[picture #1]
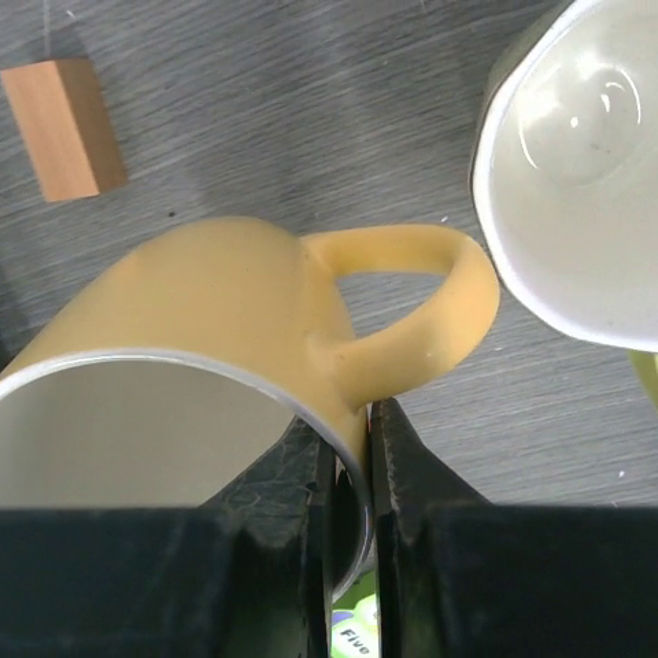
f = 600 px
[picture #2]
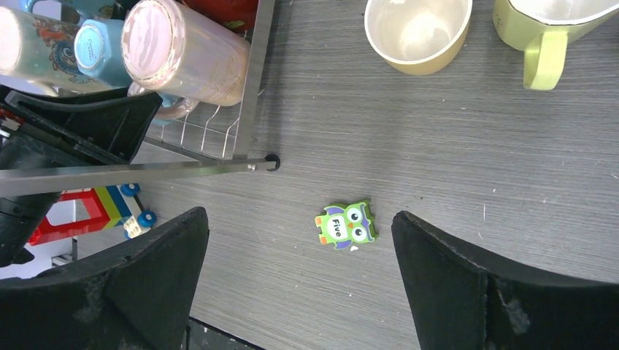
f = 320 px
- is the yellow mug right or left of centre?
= right
